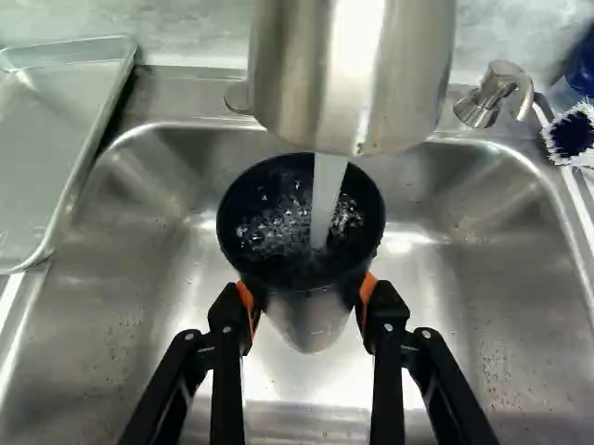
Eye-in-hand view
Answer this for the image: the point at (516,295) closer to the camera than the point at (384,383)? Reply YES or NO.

NO.

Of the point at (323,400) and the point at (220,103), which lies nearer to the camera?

The point at (220,103).

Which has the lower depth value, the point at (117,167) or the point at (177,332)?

The point at (117,167).

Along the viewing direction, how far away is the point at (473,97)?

27.4 cm.

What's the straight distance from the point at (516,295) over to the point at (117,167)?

53.8 cm.

